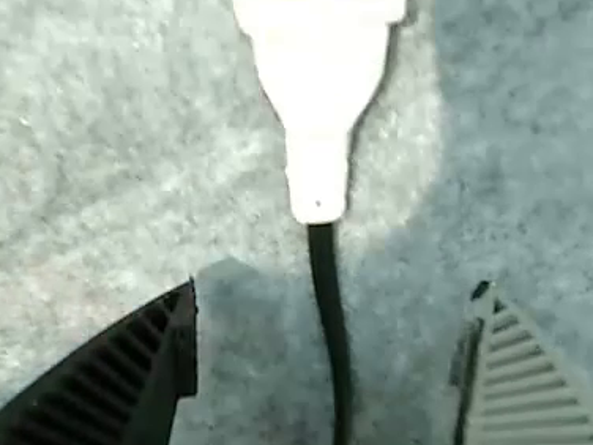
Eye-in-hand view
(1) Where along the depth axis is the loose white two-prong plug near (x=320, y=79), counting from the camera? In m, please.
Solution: 0.113 metres
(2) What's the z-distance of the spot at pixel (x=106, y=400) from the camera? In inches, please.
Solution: 3.9 inches
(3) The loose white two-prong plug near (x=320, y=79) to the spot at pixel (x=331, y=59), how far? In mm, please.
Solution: 4 millimetres
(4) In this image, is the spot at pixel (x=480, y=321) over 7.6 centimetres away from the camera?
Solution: yes
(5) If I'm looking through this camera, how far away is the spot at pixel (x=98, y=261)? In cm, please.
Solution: 12.6 centimetres
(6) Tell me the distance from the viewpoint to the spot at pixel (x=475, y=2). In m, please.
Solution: 0.111 metres
